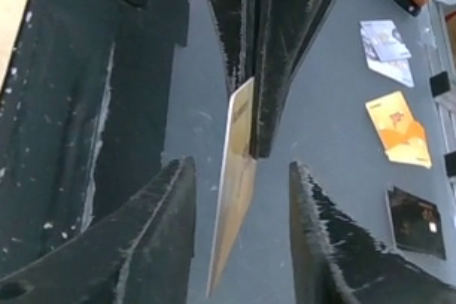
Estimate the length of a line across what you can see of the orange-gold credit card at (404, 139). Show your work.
True size ≈ 8.2 cm
Opposite edges: (385, 96), (415, 164)
Apparent size = √((415 - 385)² + (164 - 96)²) = 74 px
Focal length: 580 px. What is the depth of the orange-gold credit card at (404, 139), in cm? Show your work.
Distance from the camera = focal length · true size / apparent size = 580 · 8.2 / 74 = 64.3 cm
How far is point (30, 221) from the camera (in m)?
0.32
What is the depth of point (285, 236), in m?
0.45
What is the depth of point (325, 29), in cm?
62.8
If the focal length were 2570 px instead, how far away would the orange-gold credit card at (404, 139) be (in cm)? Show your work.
Distance from the camera = focal length · true size / apparent size = 2570 · 8.2 / 74 = 284.8 cm
